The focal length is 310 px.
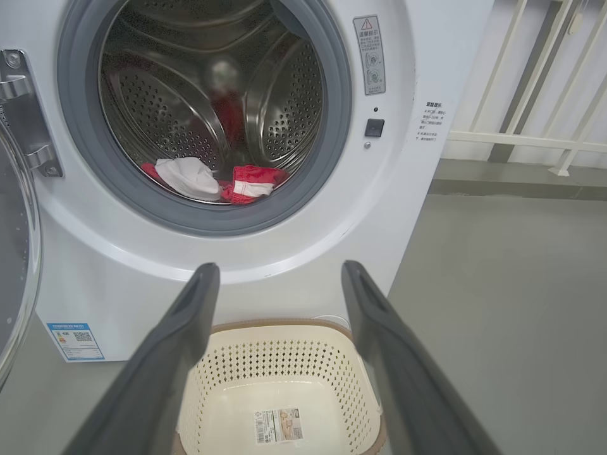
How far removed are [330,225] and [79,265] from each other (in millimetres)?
362

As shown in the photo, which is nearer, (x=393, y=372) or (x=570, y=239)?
(x=393, y=372)

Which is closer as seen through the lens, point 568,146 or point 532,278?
point 532,278

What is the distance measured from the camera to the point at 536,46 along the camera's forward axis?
127.0 centimetres

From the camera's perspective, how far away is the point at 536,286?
896 mm

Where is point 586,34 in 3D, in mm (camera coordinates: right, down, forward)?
(1139, -777, 1229)

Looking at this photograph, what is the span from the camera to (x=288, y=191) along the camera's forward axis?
1.415ft

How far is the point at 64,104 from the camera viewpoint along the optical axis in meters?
0.305

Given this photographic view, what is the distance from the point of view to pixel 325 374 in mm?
576

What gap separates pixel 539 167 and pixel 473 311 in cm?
122.2

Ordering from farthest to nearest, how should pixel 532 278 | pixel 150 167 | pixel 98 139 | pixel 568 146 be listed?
pixel 568 146 > pixel 532 278 > pixel 150 167 > pixel 98 139

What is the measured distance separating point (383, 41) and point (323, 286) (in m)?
0.355

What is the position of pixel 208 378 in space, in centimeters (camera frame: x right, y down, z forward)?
(-16.2, 26.0, 51.7)

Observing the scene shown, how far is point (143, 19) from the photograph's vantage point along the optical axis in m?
0.524

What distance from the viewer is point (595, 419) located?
0.588m

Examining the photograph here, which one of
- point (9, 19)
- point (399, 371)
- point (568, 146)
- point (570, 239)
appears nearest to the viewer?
point (399, 371)

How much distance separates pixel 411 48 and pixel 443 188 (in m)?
1.159

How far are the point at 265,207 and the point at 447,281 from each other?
0.657 metres

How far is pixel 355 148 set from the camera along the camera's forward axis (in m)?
0.402

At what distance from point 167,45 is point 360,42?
41.1cm

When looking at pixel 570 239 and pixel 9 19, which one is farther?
pixel 570 239

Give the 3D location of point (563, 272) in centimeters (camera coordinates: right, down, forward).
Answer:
(78.2, 13.5, 96.3)

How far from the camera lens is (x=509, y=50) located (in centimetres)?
122.8
